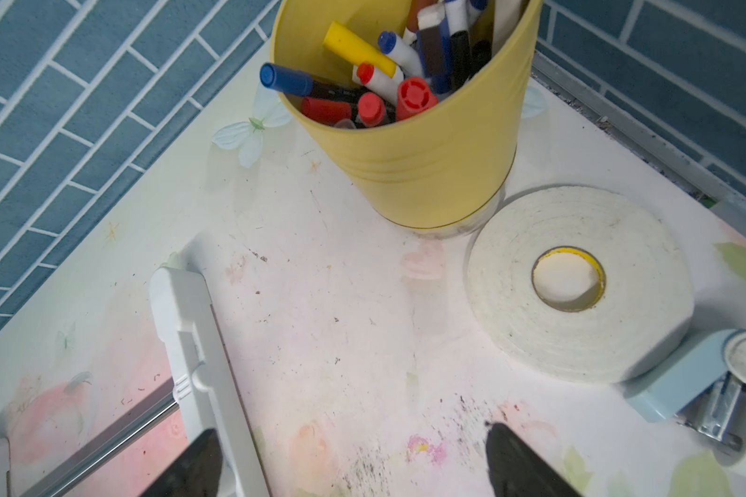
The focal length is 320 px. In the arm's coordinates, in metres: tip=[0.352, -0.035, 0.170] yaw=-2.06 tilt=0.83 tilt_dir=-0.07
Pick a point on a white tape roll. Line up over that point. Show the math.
White tape roll: pixel (612, 331)
Spot straight below the gripper: (436, 390)
Gap right in the image ~ 0.110 m
Gap up in the image ~ 0.037 m
Image right, in the arm's axes = (cos(yaw), sin(yaw)) = (cos(-2.06), sin(-2.06)) = (-0.470, -0.883)
Image up, in the arm's axes = (-sin(yaw), cos(yaw)) = (0.883, -0.470)
Move = gap right * image right + gap up * image up = 0.110 * (-0.470, -0.883) + 0.037 * (0.883, -0.470) = (-0.019, -0.115) m
New position = tip + move = (0.352, -0.035) + (-0.019, -0.115) = (0.333, -0.150) m
Length of the move = sqrt((-0.019)**2 + (-0.115)**2) = 0.117 m
Already lined up (within 0.02 m)? 0.117 >= 0.02, so no
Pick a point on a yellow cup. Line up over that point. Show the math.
Yellow cup: pixel (427, 166)
Spot straight below the gripper: (436, 390)
Gap right in the image ~ 0.024 m (as if seen from straight overhead; perspective puts the point's pixel left of the landing spot)
Gap up in the image ~ 0.099 m
Image right, in the arm's axes = (cos(yaw), sin(yaw)) = (cos(-2.06), sin(-2.06)) = (-0.470, -0.883)
Image up, in the arm's axes = (-sin(yaw), cos(yaw)) = (0.883, -0.470)
Move = gap right * image right + gap up * image up = 0.024 * (-0.470, -0.883) + 0.099 * (0.883, -0.470) = (0.076, -0.068) m
New position = tip + move = (0.352, -0.035) + (0.076, -0.068) = (0.428, -0.103) m
Length of the move = sqrt(0.076**2 + (-0.068)**2) = 0.102 m
Already lined up (within 0.02 m)? 0.102 >= 0.02, so no
